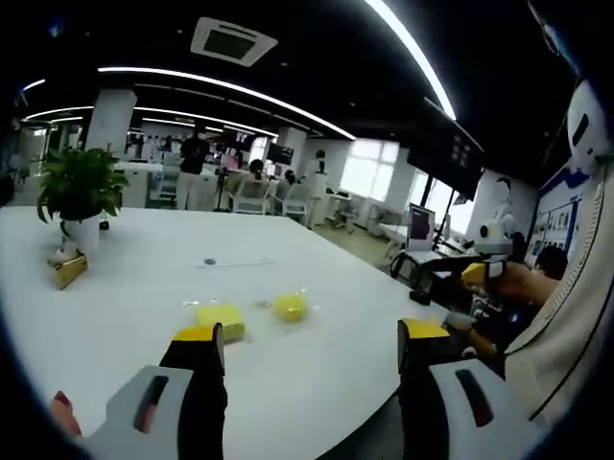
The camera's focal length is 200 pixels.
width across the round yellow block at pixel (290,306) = 8.4 centimetres
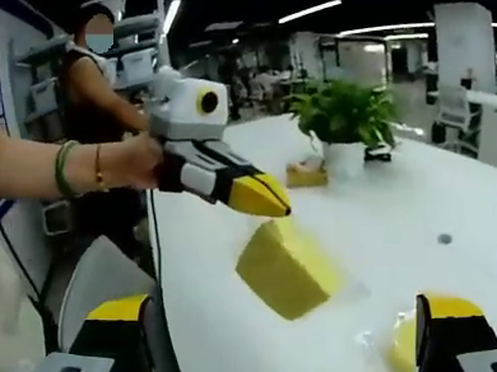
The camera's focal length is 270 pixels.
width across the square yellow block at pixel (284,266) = 8.6 centimetres
